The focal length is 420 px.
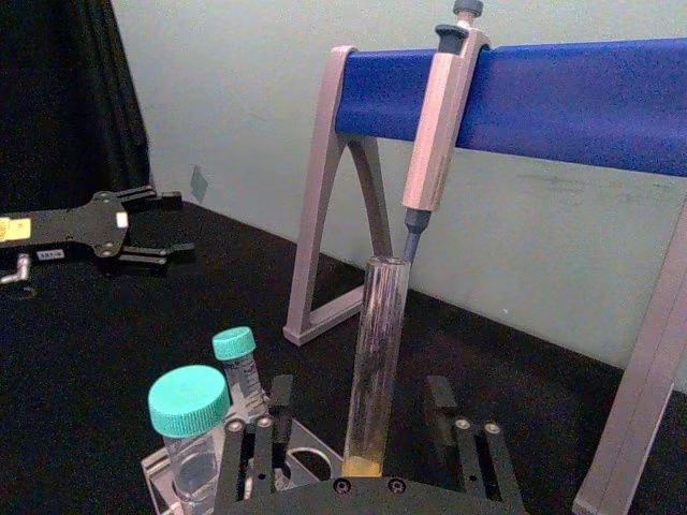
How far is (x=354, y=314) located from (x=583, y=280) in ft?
0.759

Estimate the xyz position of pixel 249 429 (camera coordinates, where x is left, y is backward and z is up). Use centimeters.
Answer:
(2.9, -13.5, -5.5)

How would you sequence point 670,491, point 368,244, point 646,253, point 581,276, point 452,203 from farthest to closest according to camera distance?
point 368,244 > point 452,203 > point 581,276 > point 646,253 > point 670,491

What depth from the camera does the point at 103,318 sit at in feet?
1.542

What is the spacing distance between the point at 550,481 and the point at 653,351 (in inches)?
4.67

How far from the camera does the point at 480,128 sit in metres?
0.284

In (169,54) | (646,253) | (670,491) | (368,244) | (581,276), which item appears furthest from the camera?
(169,54)

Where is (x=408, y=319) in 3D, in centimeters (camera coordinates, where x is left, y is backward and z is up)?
(-7.4, -46.5, -6.7)

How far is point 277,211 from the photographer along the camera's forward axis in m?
0.689

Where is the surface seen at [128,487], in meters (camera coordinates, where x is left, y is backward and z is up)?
(0.140, -0.277, -0.152)

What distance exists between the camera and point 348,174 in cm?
55.3

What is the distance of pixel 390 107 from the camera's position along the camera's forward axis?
1.098ft

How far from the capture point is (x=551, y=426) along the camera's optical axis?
1.066ft

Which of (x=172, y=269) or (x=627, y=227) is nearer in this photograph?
(x=627, y=227)

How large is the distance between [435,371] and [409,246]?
0.458ft

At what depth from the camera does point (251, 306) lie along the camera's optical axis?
0.495 metres

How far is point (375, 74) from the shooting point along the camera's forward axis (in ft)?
1.123

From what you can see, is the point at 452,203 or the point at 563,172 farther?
the point at 452,203

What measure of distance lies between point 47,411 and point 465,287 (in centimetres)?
41.4

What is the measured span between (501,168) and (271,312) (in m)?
0.288

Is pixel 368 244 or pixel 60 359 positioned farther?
pixel 368 244

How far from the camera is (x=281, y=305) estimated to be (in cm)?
49.6

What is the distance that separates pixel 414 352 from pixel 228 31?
533 mm
